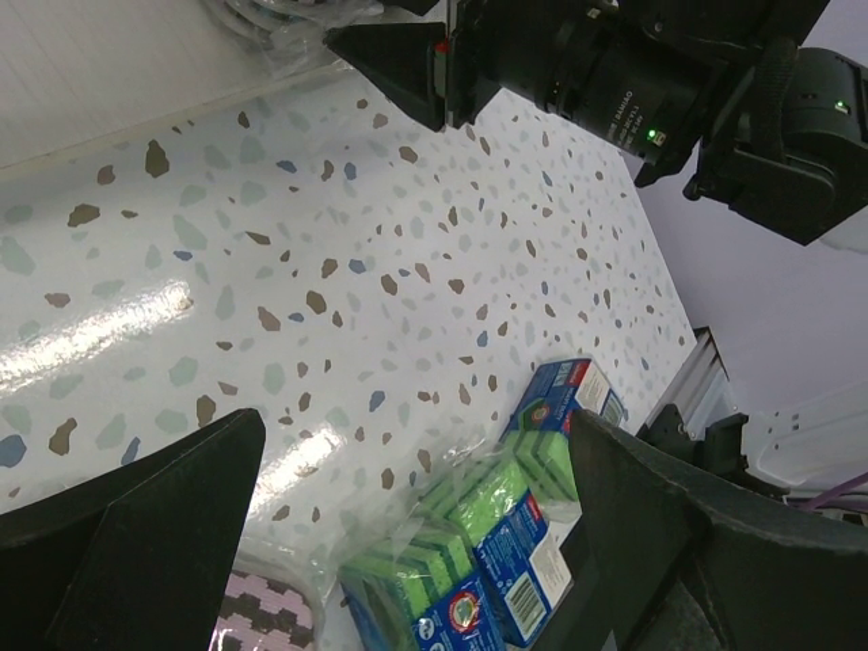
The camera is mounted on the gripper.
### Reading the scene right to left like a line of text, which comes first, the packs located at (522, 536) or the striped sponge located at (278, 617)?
the packs

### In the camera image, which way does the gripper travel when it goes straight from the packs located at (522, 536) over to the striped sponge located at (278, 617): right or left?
left

